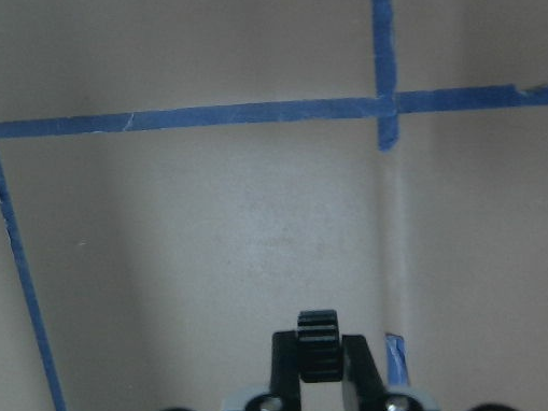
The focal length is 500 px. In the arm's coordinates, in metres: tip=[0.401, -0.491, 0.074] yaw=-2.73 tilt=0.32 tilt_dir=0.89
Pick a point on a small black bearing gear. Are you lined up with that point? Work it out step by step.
Small black bearing gear: pixel (317, 341)
Going straight down, the gripper lands at: (355, 264)
Gap right in the picture ≈ 0.002 m
Gap up in the picture ≈ 0.017 m (measured in the arm's xy plane; from this camera angle, the point appears below the landing spot)
Picture right, in the arm's axes = (cos(yaw), sin(yaw)) = (cos(-2.73), sin(-2.73)) = (-0.916, -0.400)
Picture up, in the arm's axes = (-sin(yaw), cos(yaw)) = (0.400, -0.916)
Move = gap right × picture right + gap up × picture up = 0.002 × (-0.916, -0.400) + 0.017 × (0.400, -0.916) = (0.005, -0.016) m
Goal = tip + move = (0.401, -0.491) + (0.005, -0.016) = (0.406, -0.507) m
Length of the move = √(0.005² + (-0.016)²) = 0.017 m
Lined up (within 0.02 m)? 0.017 < 0.02, so yes
